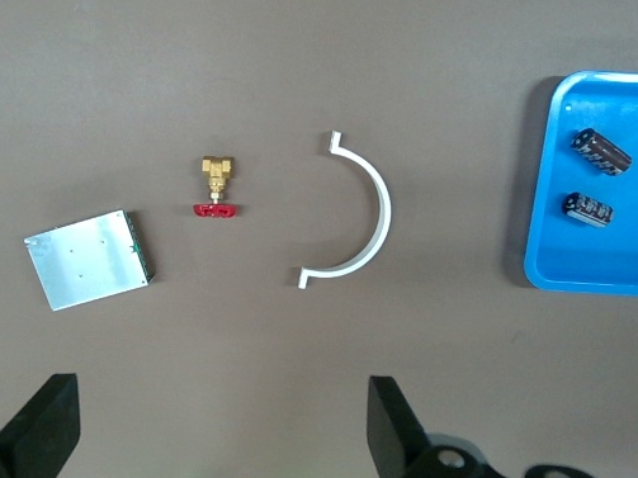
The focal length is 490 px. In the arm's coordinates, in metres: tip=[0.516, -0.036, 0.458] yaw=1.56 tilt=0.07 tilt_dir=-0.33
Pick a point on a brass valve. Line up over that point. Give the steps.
Brass valve: pixel (217, 167)
Going straight down, the gripper lands at: (253, 210)
Gap right in the picture ≈ -0.042 m
Gap up in the picture ≈ 0.056 m
Picture right, in the arm's axes = (cos(yaw), sin(yaw)) = (cos(1.56), sin(1.56)) = (0.011, 1.000)
Picture up, in the arm's axes = (-sin(yaw), cos(yaw)) = (-1.000, 0.011)
Move = gap right × picture right + gap up × picture up = -0.042 × (0.011, 1.000) + 0.056 × (-1.000, 0.011) = (-0.056, -0.041) m
Goal = tip + move = (0.516, -0.036) + (-0.056, -0.041) = (0.460, -0.077) m
Distance to move = √((-0.056)² + (-0.041)²) = 0.069 m
Lined up to begin with (within 0.02 m)? 0.069 ≥ 0.02, so no
